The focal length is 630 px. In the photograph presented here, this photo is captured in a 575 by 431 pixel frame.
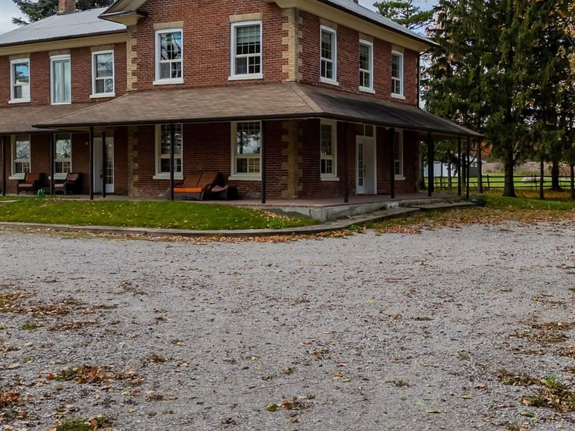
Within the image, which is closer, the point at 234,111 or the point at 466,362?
the point at 466,362

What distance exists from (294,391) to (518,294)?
183 inches

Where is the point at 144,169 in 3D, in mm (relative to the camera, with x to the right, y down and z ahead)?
(-4975, -1605, 21971)

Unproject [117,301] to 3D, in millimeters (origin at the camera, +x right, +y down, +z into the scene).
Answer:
(-2136, 1076, 8061)

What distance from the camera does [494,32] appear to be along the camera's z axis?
108 ft

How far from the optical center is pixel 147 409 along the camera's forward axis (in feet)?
15.2

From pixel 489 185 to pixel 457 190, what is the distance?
4.67 metres

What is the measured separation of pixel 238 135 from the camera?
2047 centimetres

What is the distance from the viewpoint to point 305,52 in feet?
65.1

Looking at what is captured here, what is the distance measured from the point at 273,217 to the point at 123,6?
34.1ft

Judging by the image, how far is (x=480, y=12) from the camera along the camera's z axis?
107ft

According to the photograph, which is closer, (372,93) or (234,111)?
(234,111)

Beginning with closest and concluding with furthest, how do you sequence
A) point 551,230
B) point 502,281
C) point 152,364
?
point 152,364
point 502,281
point 551,230

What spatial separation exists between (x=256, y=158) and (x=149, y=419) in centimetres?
1621

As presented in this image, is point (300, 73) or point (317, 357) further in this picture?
point (300, 73)

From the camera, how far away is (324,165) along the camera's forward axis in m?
21.0

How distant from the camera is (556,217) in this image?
22.5 metres

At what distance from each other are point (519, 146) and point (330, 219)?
19333mm

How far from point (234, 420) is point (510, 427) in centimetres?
184

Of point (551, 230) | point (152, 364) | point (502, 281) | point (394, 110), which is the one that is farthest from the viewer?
point (394, 110)

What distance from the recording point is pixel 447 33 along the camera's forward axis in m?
34.9

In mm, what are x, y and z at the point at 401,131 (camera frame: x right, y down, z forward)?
(4489, -3355, 24879)

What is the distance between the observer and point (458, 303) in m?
7.97
